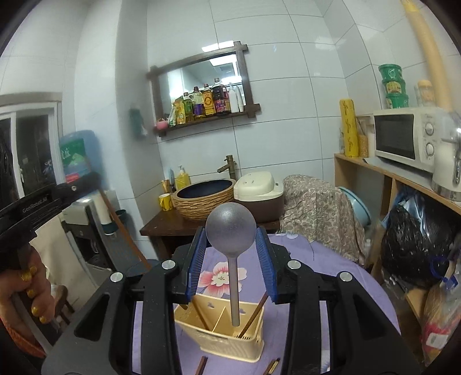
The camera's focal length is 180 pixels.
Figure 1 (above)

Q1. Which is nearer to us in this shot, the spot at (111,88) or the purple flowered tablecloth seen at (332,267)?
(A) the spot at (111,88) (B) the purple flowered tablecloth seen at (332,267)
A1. B

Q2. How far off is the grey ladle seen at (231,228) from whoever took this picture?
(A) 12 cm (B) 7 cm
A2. A

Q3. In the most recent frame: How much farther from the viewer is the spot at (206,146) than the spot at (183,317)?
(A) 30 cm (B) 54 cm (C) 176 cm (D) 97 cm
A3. D

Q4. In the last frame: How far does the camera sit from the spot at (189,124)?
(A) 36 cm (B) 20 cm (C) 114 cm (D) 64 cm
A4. C

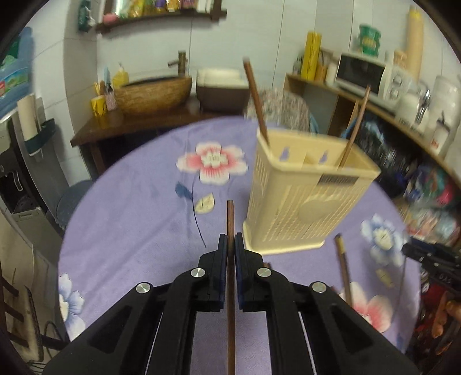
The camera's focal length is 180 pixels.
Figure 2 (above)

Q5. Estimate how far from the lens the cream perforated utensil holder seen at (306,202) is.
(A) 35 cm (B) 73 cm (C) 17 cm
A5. C

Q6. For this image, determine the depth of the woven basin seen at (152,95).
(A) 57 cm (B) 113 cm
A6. A

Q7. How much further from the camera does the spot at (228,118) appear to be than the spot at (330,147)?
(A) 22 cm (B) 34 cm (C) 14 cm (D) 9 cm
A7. B

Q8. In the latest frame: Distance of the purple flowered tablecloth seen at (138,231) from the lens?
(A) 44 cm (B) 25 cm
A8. B

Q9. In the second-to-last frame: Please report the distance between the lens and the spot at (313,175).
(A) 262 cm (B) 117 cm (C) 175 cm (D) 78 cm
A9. B

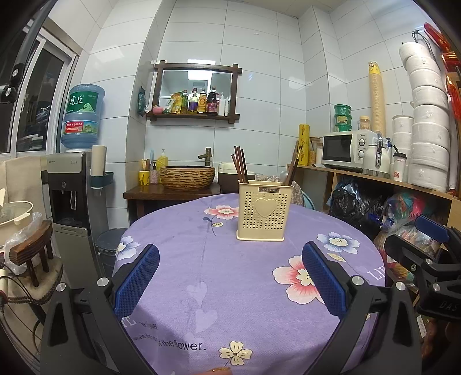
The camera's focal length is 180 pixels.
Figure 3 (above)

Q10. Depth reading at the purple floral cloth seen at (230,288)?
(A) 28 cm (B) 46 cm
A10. A

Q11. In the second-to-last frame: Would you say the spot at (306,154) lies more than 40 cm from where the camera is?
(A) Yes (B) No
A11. B

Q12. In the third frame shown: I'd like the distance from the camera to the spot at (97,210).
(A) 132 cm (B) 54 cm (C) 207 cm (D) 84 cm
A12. D

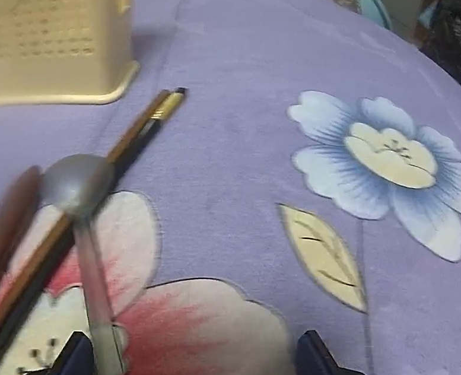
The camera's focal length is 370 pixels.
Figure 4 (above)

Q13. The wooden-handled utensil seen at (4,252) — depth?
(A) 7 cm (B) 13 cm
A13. B

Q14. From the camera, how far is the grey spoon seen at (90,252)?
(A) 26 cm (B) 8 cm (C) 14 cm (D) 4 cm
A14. C

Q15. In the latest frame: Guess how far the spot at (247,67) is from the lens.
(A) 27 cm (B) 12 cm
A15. A

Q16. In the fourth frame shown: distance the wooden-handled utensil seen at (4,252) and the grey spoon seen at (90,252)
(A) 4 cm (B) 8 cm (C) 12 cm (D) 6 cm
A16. A

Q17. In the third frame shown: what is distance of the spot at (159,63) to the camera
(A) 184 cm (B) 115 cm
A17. B

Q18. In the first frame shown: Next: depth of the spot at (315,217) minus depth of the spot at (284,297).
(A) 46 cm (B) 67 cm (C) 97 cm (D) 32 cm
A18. B

